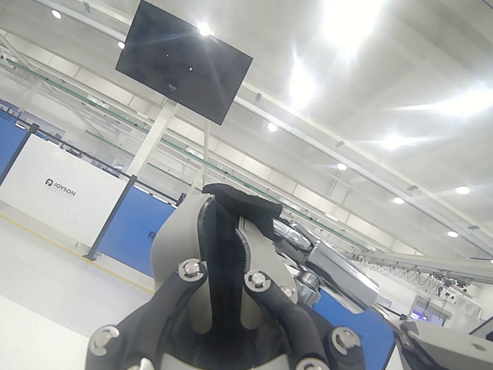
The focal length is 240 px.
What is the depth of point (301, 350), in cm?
6.9
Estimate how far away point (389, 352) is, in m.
3.41
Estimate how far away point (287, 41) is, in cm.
371.5
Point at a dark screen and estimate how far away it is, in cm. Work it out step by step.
Pixel: (184, 60)
Edges: (127, 34), (237, 92)
Size in the image = sqrt((237 - 127)^2 + (92 - 34)^2) = 124 px
Actual size ≈ 176.4 cm
Depth = focal length * actual size / size in the image = 240 * 176.4 / 124 = 341.4 cm
